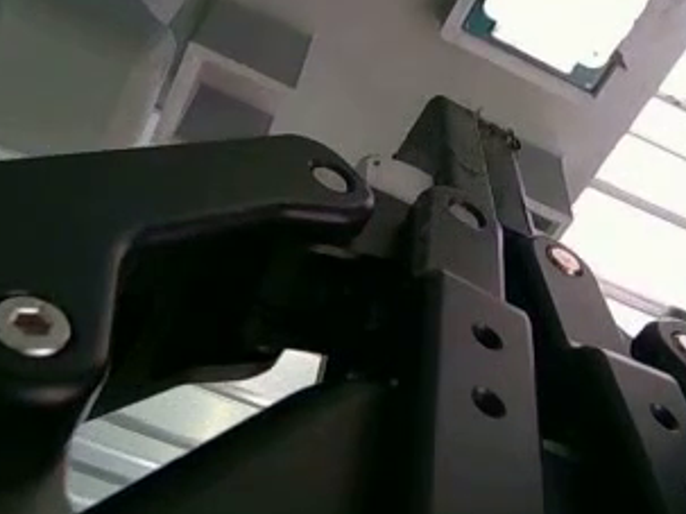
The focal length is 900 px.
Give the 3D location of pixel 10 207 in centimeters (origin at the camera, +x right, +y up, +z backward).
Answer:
(-3.1, 0.5, -8.6)

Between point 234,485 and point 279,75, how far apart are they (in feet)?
0.648

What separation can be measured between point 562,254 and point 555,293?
0.050 ft

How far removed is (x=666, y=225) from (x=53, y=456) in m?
0.286

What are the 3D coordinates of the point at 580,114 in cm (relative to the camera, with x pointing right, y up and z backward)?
(8.0, 4.8, -29.4)

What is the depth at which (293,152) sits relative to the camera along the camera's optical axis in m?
0.119

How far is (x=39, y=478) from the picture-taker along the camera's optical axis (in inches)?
3.01

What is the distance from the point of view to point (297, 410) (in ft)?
0.284

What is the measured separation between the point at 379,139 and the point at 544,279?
188mm

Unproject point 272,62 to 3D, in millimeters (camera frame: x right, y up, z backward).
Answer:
(-20, 57, -263)

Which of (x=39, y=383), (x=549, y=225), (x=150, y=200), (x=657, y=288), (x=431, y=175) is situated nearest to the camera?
(x=39, y=383)

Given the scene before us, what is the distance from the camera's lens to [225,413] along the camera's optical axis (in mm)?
403

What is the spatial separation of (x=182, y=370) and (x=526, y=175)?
0.194m

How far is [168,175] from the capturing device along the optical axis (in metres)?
0.102

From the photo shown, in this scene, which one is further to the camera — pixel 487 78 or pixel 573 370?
pixel 487 78

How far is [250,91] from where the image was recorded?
296 millimetres

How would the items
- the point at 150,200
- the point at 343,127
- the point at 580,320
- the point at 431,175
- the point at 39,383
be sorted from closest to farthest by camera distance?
the point at 39,383 → the point at 150,200 → the point at 580,320 → the point at 431,175 → the point at 343,127

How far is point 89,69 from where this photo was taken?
148mm

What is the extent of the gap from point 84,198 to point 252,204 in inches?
0.77

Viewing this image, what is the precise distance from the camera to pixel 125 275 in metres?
0.091

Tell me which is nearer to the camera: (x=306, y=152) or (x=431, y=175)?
(x=306, y=152)

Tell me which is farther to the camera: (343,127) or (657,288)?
(657,288)

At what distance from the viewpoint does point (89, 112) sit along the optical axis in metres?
0.152
